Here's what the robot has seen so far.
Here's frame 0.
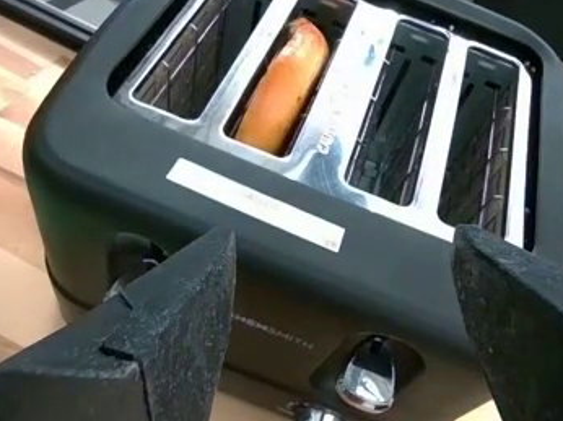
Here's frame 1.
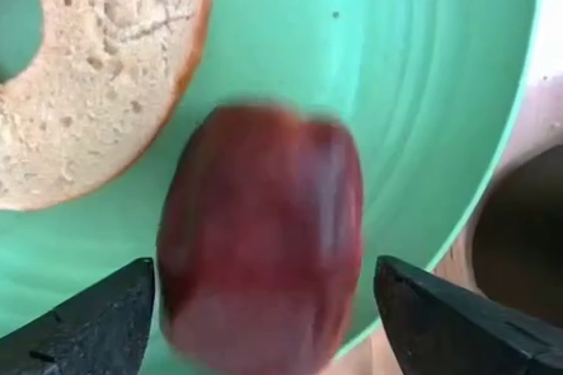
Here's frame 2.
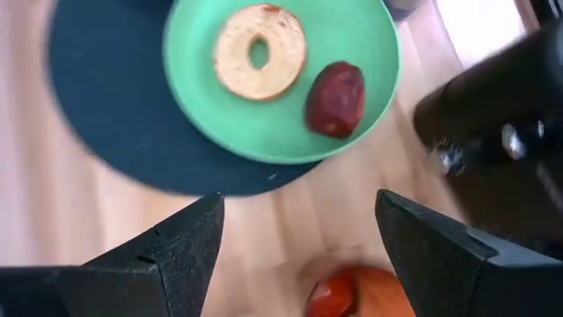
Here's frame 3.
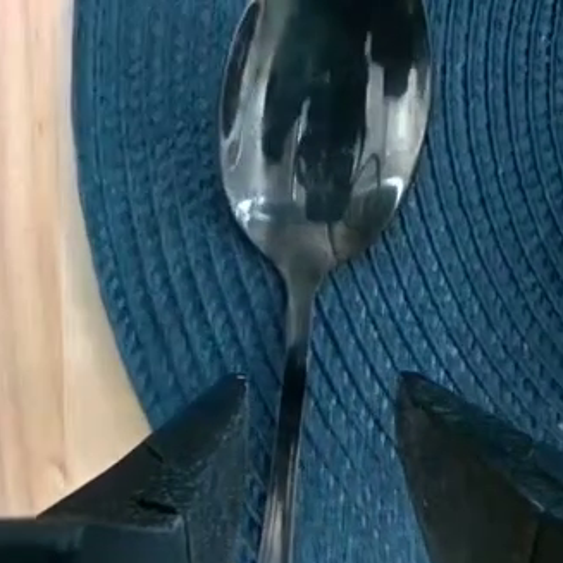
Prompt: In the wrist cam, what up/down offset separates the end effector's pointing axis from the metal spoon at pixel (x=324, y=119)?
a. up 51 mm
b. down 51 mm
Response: a. up 51 mm

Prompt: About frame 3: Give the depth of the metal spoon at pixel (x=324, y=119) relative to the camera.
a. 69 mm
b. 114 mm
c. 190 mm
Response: b. 114 mm

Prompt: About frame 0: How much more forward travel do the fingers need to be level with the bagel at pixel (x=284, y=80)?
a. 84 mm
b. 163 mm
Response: b. 163 mm

